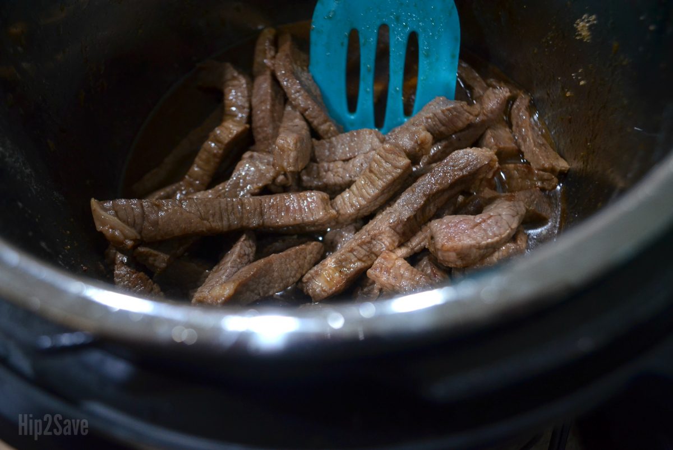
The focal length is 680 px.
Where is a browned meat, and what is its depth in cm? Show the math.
Pixel: (210, 215)
Edges: (95, 221), (333, 211)
Apparent span = √((333 - 95)² + (221 - 211)²) = 238 px
Actual span ≈ 8.5 cm
Distance from the camera = focal length · actual span / apparent span = 680 · 8.5 / 238 = 24.3 cm
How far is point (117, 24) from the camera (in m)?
0.270
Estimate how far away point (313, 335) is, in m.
0.145
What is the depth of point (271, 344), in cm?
14.5
